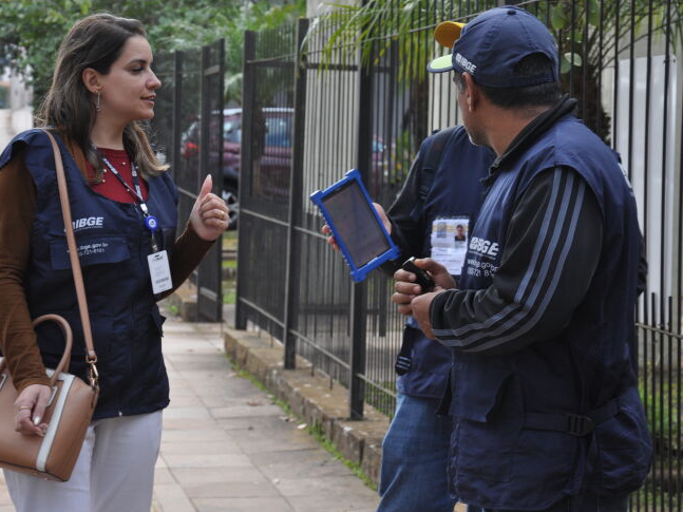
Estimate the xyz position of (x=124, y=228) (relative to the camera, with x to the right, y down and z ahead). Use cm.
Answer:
(-61, -8, 343)

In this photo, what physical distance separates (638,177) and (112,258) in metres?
4.62

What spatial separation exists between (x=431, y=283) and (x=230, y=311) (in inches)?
363

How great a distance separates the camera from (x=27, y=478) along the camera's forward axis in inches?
128

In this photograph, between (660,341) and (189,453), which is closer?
(660,341)

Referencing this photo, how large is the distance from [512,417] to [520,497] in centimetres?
18

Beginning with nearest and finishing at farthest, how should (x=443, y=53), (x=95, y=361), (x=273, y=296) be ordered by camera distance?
(x=95, y=361) → (x=443, y=53) → (x=273, y=296)

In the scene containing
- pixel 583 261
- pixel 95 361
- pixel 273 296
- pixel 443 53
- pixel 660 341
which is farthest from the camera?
pixel 273 296

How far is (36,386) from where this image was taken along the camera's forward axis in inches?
124

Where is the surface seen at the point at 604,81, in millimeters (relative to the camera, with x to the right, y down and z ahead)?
(2159, -1430, 9990)

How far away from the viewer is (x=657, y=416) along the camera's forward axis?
5708 millimetres

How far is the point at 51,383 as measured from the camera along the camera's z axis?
3.18 metres

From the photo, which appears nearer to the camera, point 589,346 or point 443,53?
point 589,346

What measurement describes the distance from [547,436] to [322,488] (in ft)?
11.6

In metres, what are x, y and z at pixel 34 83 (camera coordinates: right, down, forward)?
(-5.73, -3.21, 22.73)

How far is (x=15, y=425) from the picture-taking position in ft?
10.3

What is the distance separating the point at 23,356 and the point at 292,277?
15.9 ft

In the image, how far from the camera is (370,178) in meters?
6.51

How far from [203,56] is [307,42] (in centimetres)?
398

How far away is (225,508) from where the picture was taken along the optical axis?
18.8 feet

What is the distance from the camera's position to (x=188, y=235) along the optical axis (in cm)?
378

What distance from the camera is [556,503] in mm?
2720

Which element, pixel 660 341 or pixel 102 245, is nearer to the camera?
pixel 102 245
